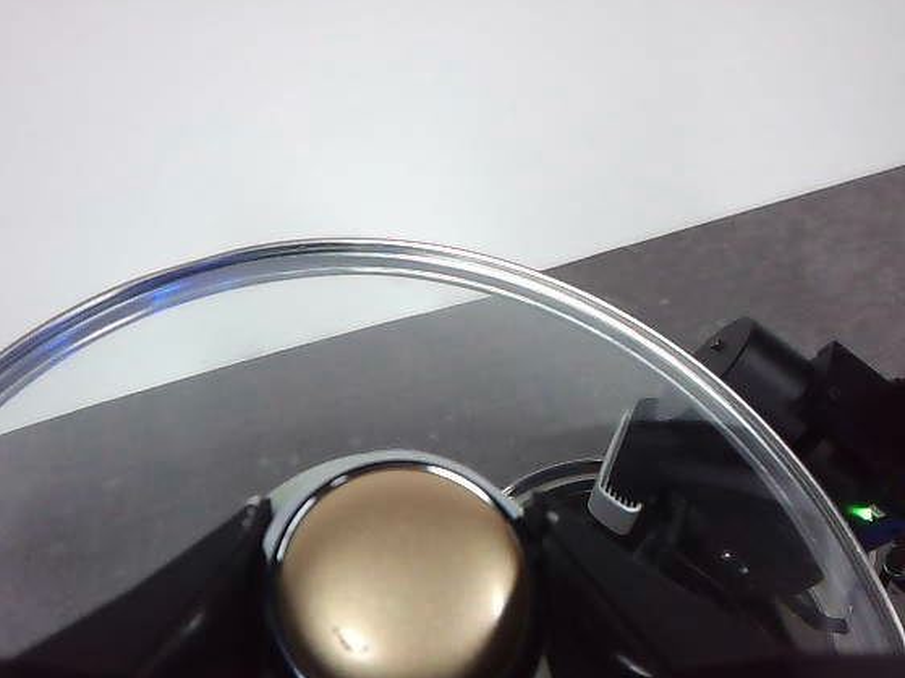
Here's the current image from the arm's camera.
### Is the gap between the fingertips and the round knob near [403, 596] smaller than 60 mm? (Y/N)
Y

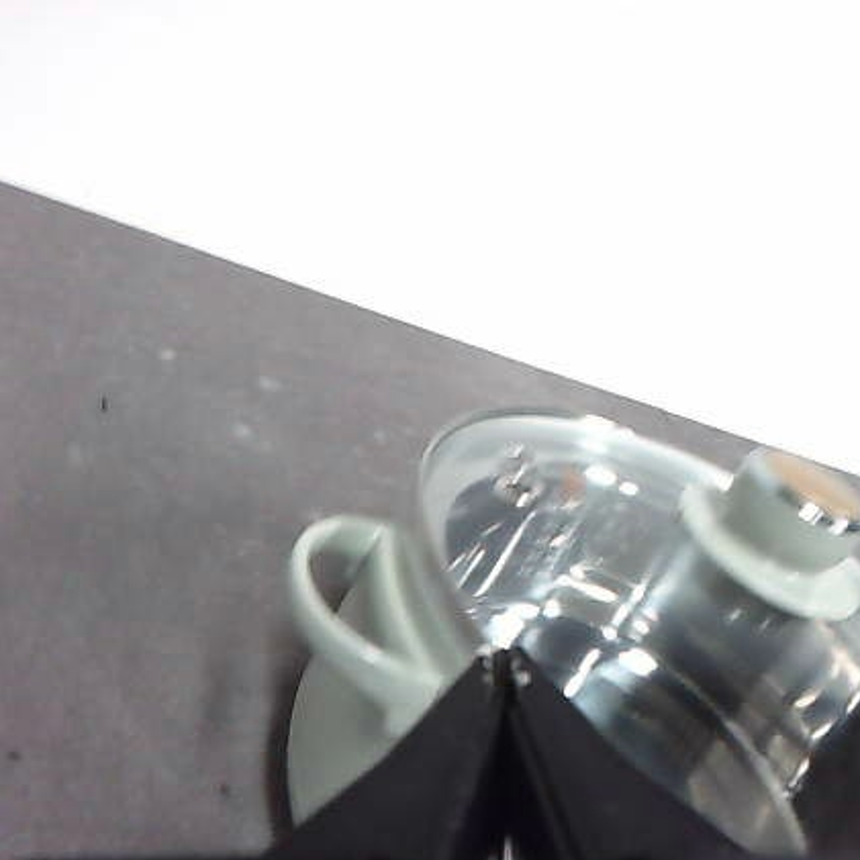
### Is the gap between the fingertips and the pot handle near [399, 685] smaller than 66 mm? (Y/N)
N

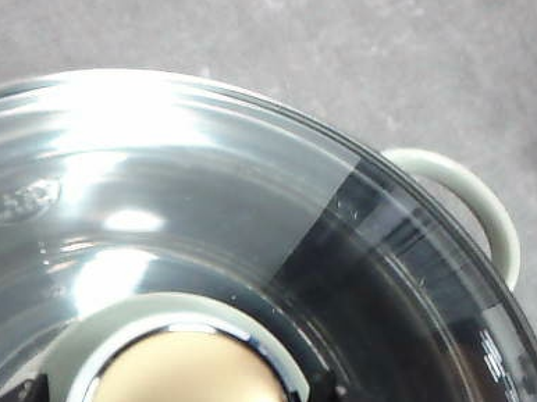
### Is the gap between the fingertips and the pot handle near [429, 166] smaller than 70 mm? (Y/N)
N

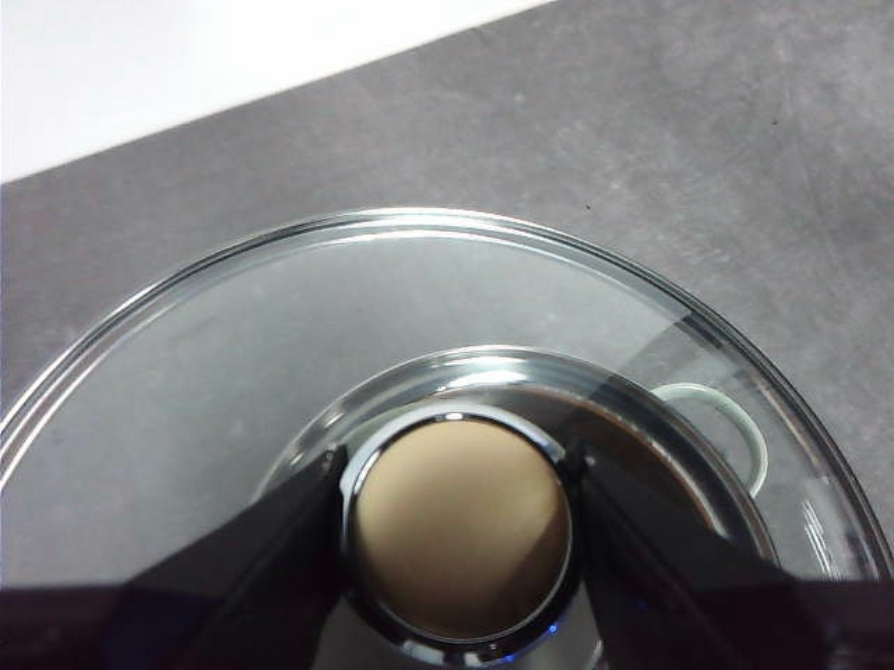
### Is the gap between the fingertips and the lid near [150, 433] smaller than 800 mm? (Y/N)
Y

